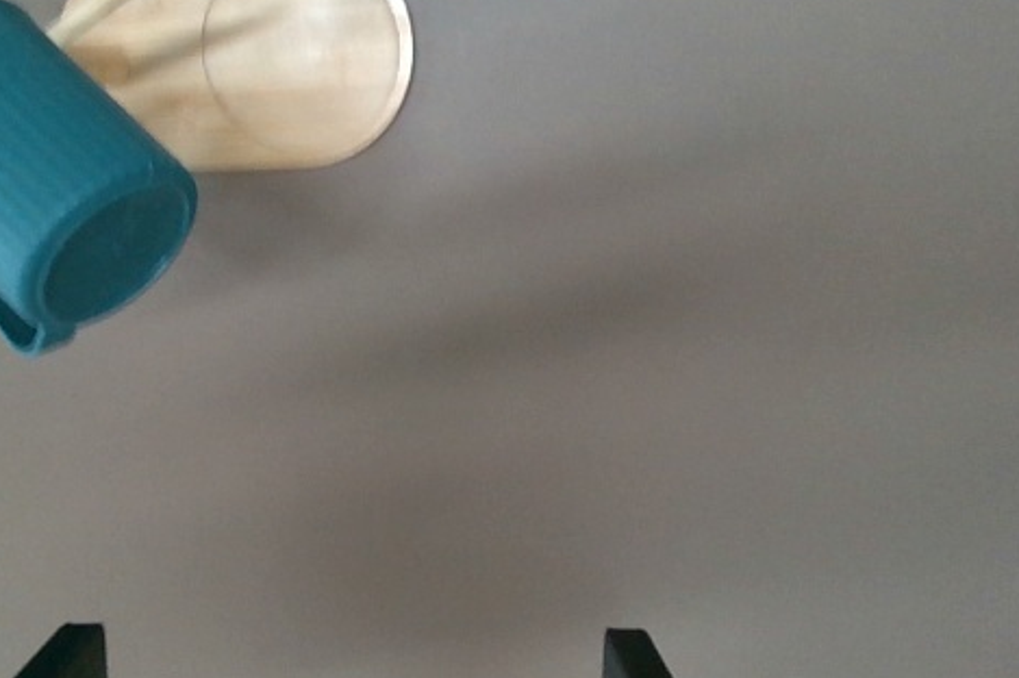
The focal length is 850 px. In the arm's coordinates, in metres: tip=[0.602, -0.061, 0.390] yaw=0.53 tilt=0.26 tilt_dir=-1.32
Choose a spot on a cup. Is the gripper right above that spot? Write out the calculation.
Cup: at (14, 168)
Going straight down, the gripper lands at: (438, 216)
Gap right in the image ≈ -0.122 m
Gap up in the image ≈ 0.074 m
Image right, in the arm's axes = (cos(yaw), sin(yaw)) = (cos(0.53), sin(0.53)) = (0.863, 0.506)
Image up, in the arm's axes = (-sin(yaw), cos(yaw)) = (-0.506, 0.863)
Move = gap right × image right + gap up × image up = -0.122 × (0.863, 0.506) + 0.074 × (-0.506, 0.863) = (-0.143, 0.002) m
Target = tip + move = (0.602, -0.061) + (-0.143, 0.002) = (0.459, -0.059) m
Length of the move = √((-0.143)² + 0.002²) = 0.143 m
Lined up (within 0.02 m)? 0.143 ≥ 0.02, so no
